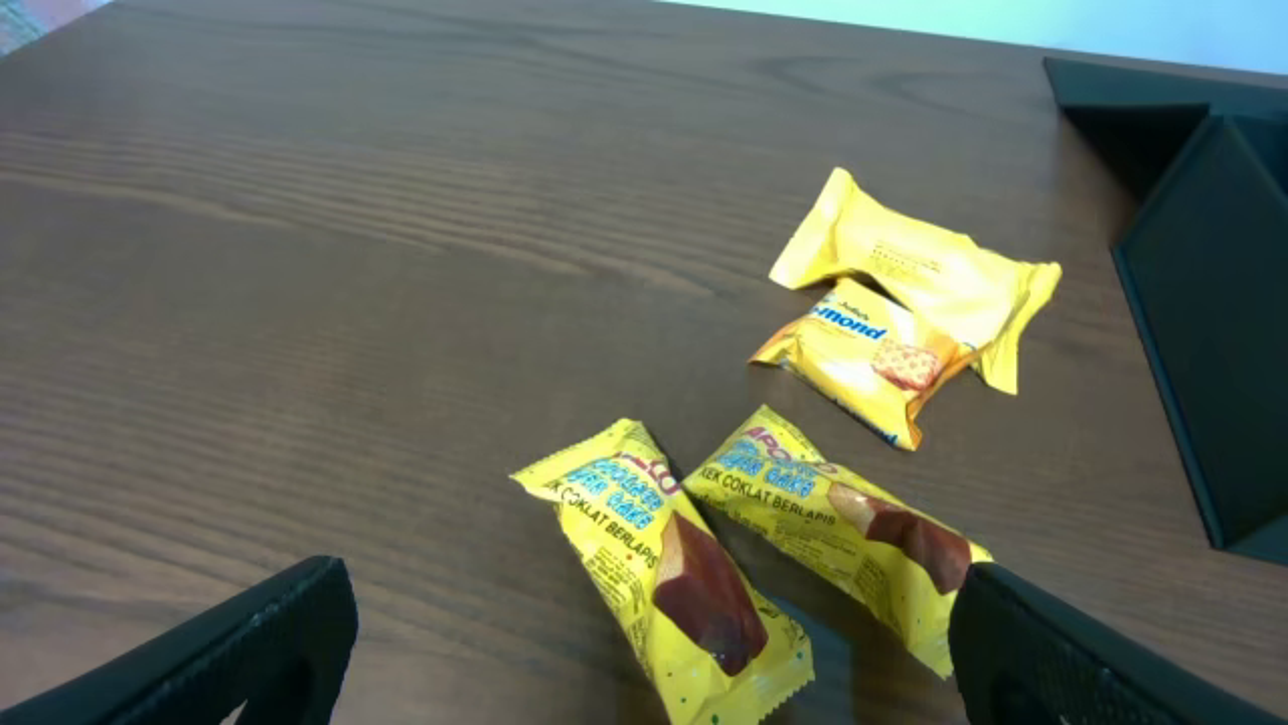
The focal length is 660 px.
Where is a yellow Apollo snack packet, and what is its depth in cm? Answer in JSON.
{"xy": [977, 291], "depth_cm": 27.9}
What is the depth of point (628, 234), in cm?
34.4
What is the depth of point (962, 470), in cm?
25.5
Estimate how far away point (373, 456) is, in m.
0.25
